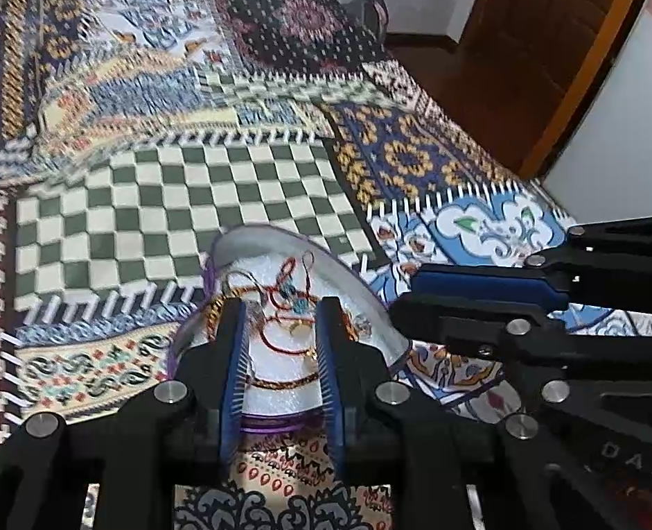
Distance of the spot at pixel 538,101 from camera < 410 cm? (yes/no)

yes

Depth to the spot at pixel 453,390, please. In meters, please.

Looks like 0.203 m.

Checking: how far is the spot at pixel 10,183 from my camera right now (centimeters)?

Roughly 21.2 cm from the viewpoint.

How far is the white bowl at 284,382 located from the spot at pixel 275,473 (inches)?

Approximately 1.5 in.

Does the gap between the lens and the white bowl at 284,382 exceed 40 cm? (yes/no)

no

